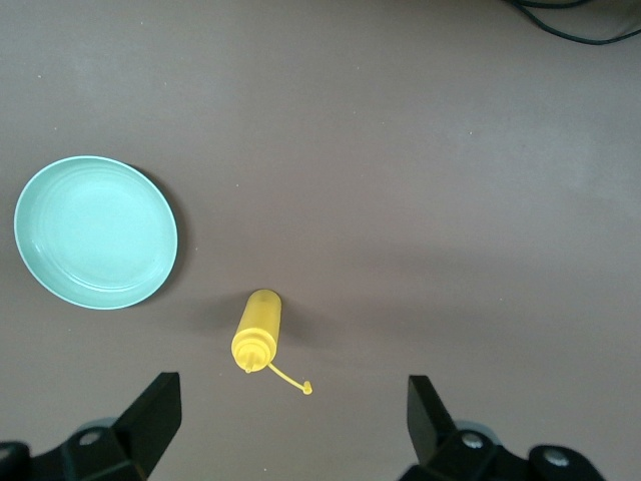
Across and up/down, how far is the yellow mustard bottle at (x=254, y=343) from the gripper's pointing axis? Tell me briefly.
You'd move 0.058 m left and 0.072 m down.
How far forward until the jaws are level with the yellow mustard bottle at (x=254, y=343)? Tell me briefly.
About 0.232 m.
